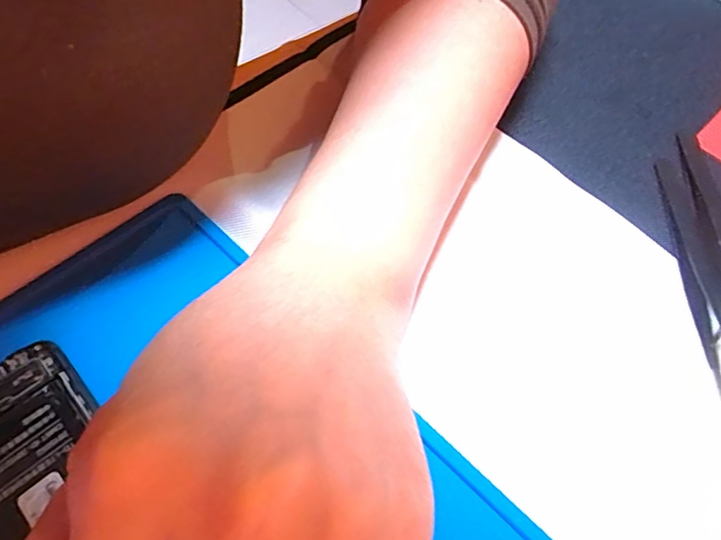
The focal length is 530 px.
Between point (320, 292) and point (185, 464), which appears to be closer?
point (185, 464)

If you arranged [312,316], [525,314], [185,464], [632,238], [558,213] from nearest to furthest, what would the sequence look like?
[185,464] → [312,316] → [632,238] → [558,213] → [525,314]

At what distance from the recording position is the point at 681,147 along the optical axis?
0.824ft

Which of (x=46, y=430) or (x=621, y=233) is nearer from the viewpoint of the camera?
(x=46, y=430)

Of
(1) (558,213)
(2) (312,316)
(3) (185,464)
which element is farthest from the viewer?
(1) (558,213)

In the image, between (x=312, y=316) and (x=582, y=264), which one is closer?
(x=312, y=316)

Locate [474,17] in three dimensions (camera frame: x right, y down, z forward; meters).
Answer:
(0.045, -0.100, 0.210)

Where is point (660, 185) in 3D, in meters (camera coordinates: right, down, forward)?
(0.136, -0.038, 0.239)

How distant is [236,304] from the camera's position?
0.459 ft

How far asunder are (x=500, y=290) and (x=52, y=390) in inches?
10.19

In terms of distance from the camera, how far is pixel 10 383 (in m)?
0.17

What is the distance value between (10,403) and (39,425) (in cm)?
1.2

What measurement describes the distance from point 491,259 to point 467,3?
0.545ft

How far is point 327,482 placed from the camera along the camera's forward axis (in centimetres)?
11.1

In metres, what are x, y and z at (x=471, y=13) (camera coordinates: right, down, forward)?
(0.044, -0.101, 0.210)

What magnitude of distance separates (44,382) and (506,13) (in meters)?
0.22

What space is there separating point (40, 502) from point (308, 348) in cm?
9.6

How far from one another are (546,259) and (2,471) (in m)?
0.26

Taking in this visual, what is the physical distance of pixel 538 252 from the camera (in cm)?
30.0

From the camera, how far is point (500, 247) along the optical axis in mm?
324

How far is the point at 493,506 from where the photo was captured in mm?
165

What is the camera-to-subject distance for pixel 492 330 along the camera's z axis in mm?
372

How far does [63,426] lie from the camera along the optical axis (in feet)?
0.55
